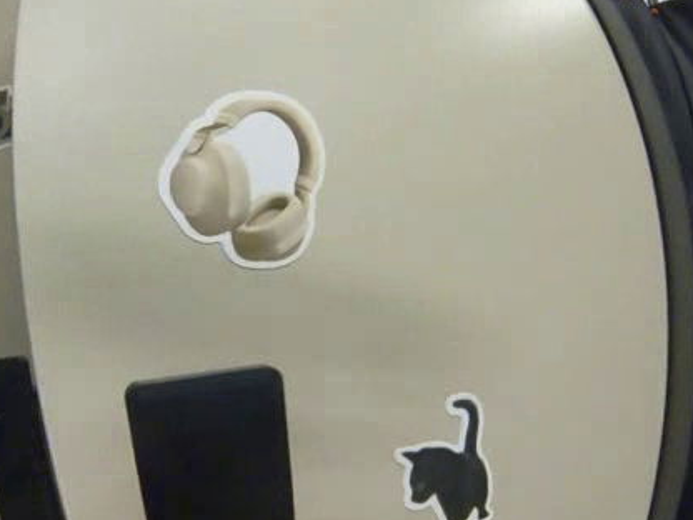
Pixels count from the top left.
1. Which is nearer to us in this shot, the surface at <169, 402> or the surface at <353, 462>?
The surface at <169, 402>.
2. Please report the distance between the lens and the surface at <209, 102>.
4.9 inches.
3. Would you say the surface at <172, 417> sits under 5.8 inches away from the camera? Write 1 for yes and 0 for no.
1
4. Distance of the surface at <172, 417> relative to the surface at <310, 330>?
1.8 inches.
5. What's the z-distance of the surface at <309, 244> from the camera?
5.1 inches.
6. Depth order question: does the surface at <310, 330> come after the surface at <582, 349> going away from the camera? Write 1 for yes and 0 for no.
0
